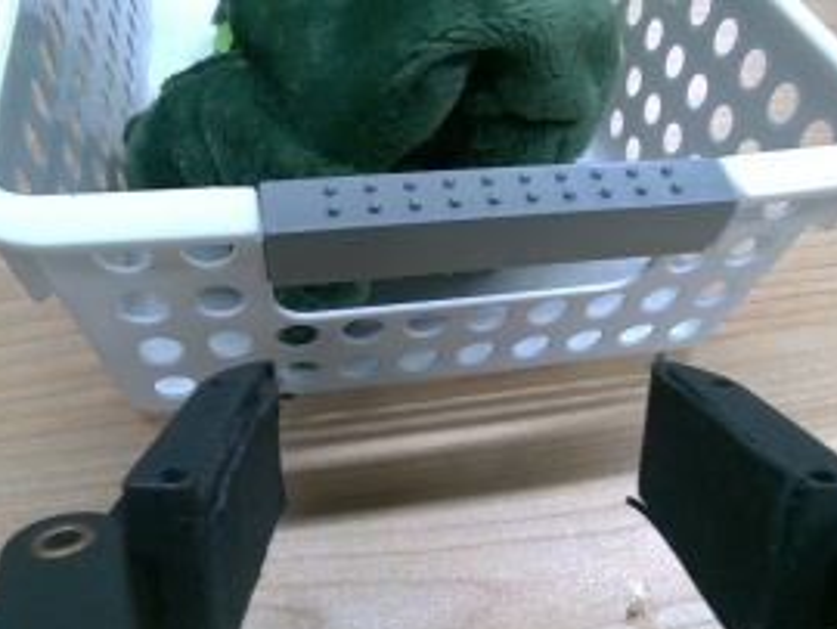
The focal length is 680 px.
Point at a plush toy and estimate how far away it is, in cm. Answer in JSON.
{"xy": [361, 85], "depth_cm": 11.8}
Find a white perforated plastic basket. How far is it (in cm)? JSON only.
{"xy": [745, 91], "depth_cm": 16.4}
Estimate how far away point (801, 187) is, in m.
0.116
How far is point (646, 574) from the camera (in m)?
0.152
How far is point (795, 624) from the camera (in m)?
0.072
